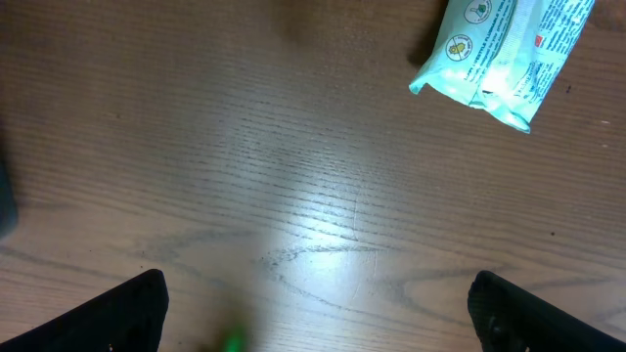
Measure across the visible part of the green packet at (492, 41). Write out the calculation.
True size ≈ 6.9 cm
Edge pixels: (444, 18), (557, 72)
Size in pixels = sqrt((557 - 444)^2 + (72 - 18)^2) = 125 px
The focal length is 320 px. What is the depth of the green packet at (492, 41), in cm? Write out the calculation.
Distance = focal length * true size / size in pixels = 320 * 6.9 / 125 = 17.7 cm
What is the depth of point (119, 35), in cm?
19.8
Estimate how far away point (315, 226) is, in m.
0.256
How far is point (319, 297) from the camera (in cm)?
28.9
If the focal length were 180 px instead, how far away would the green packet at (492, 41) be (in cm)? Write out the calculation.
Distance = focal length * true size / size in pixels = 180 * 6.9 / 125 = 9.9 cm
